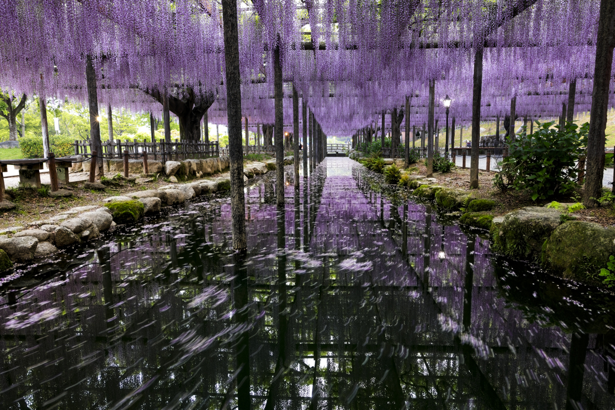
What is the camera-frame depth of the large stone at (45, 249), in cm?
500.4
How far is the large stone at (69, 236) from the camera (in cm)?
538.3
